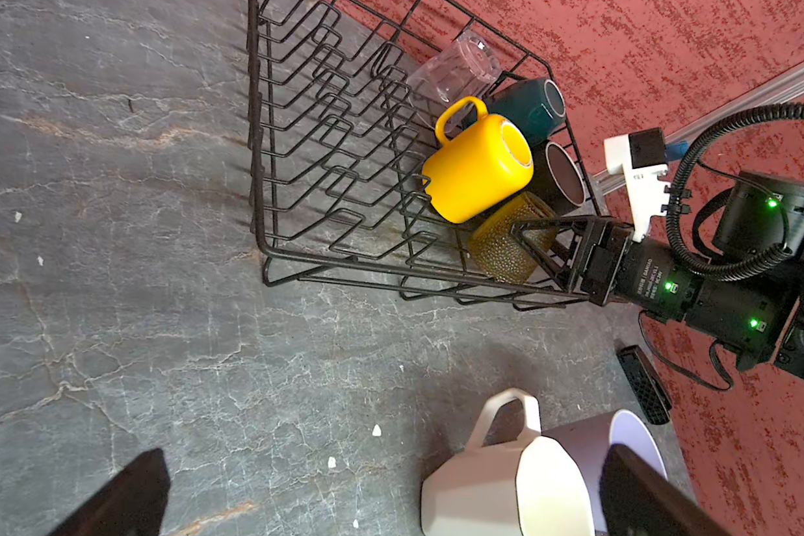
**Question:** closer to the fingers: the white mug @ x=507, y=507 or the yellow mug @ x=477, y=171
Tell me briefly.
**Answer:** The white mug.

